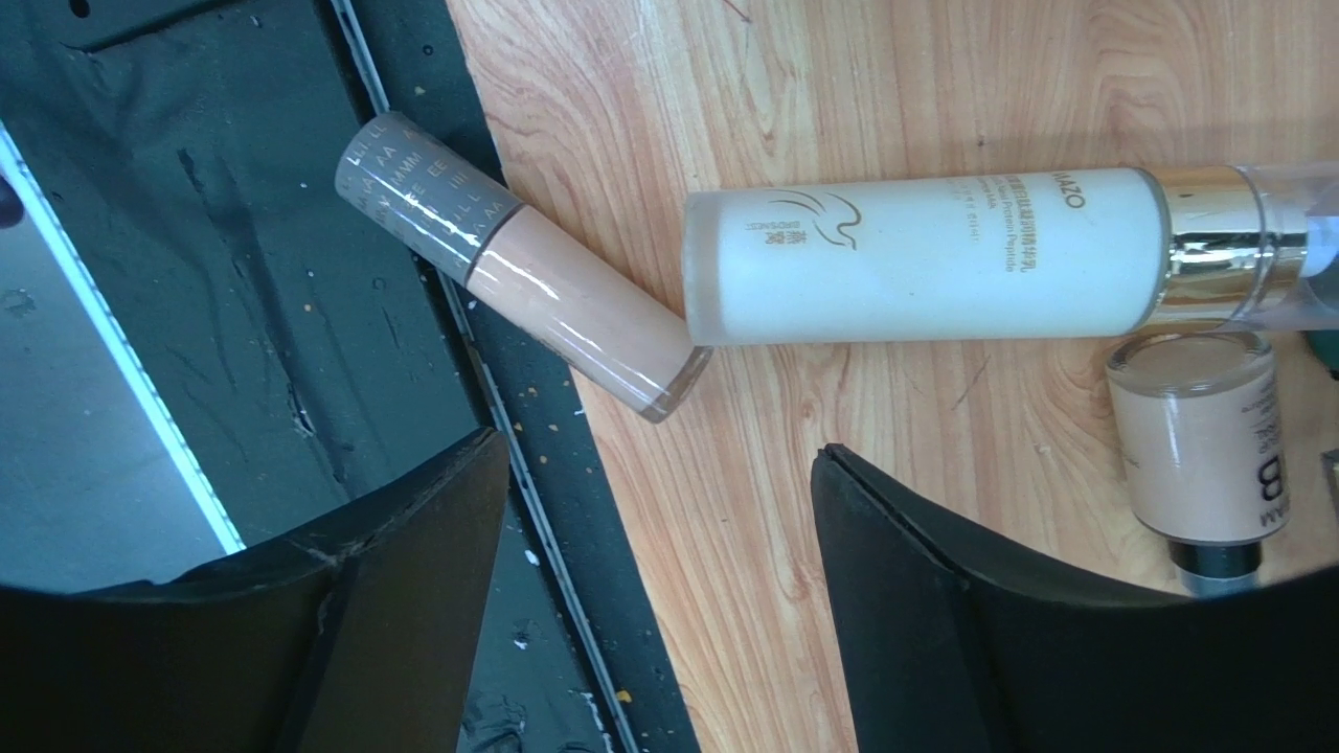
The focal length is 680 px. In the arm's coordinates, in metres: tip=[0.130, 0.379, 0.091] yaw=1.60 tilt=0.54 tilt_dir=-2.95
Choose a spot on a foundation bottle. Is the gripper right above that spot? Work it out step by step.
Foundation bottle: pixel (1193, 380)
Spot straight below the gripper: (678, 371)
Offset right in the image ≈ 0.137 m
Offset up in the image ≈ 0.003 m
Image right, in the arm's axes = (cos(yaw), sin(yaw)) = (cos(1.60), sin(1.60)) = (-0.029, 1.000)
Image up, in the arm's axes = (-sin(yaw), cos(yaw)) = (-1.000, -0.029)
Move = offset right × image right + offset up × image up = 0.137 × (-0.029, 1.000) + 0.003 × (-1.000, -0.029) = (-0.007, 0.137) m
New position = tip + move = (0.130, 0.379) + (-0.007, 0.137) = (0.123, 0.516) m
Distance to move = √((-0.007)² + 0.137²) = 0.137 m
Lined up (within 0.02 m)? 0.137 ≥ 0.02, so no
